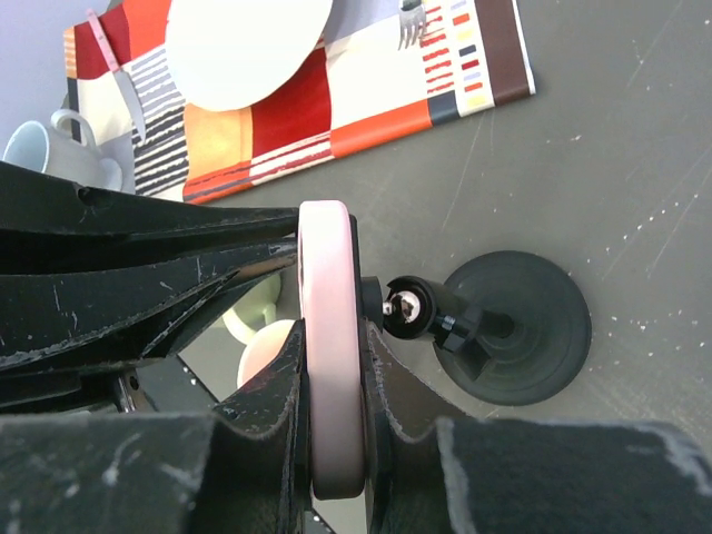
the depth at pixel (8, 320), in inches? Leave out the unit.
3.7
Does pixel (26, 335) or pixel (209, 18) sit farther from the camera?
pixel (209, 18)
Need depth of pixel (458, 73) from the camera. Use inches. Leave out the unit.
14.2
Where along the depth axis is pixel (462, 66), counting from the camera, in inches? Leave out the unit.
14.2
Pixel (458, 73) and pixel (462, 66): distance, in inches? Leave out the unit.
0.3
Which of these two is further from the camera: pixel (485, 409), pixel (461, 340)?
pixel (485, 409)
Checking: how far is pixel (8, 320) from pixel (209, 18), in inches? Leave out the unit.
18.7
